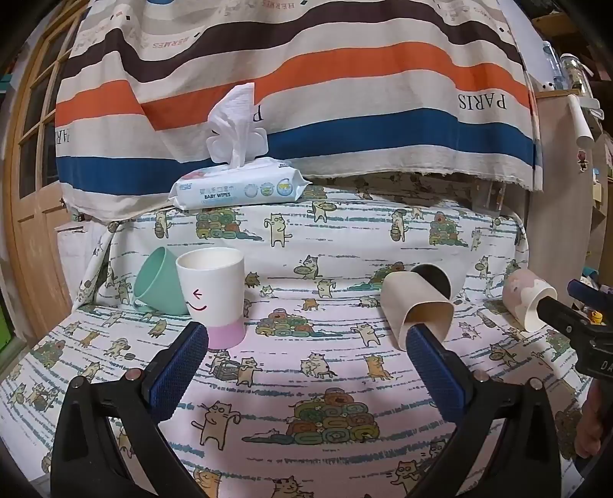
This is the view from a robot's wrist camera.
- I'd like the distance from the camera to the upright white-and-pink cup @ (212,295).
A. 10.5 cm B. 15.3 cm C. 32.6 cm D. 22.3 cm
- D
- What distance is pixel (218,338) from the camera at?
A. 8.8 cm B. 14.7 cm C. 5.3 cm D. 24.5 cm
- D
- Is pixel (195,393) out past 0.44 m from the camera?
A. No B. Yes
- A
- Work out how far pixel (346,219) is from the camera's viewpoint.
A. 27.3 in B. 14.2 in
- B
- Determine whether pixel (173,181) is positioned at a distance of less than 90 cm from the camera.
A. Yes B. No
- A
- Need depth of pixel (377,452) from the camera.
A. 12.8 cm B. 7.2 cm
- A
